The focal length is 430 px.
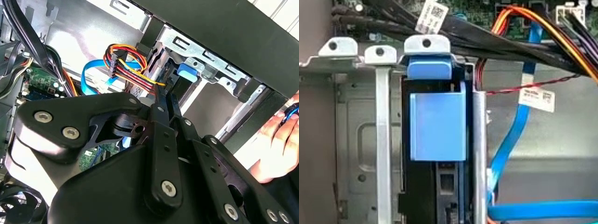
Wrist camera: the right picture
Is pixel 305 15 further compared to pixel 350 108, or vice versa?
pixel 350 108

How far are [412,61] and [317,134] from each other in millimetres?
139

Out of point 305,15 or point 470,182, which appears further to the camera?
point 305,15

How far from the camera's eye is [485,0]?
0.944 feet

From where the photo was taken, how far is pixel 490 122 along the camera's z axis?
0.319 meters

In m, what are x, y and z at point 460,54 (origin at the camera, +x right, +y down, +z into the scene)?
(0.007, -0.033, 0.245)

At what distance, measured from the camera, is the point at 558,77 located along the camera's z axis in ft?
1.021

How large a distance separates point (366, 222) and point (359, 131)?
0.069m

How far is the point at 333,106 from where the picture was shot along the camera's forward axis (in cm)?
31.1

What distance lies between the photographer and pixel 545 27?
25.5 centimetres

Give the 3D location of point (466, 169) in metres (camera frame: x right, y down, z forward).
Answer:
(0.007, 0.023, 0.174)

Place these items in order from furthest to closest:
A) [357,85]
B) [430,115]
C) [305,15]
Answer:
1. [357,85]
2. [305,15]
3. [430,115]

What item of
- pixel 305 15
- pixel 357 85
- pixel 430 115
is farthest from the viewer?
pixel 357 85

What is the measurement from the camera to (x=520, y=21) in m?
0.295

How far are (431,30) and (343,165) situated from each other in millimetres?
139

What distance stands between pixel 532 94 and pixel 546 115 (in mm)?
66

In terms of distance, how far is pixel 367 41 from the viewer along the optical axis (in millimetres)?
306

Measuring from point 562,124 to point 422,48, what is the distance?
189mm

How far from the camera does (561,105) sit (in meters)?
0.320

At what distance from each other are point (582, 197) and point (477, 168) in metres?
0.177

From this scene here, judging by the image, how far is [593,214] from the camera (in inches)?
7.93

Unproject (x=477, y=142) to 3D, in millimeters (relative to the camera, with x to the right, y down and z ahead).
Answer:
(11, 12, 174)
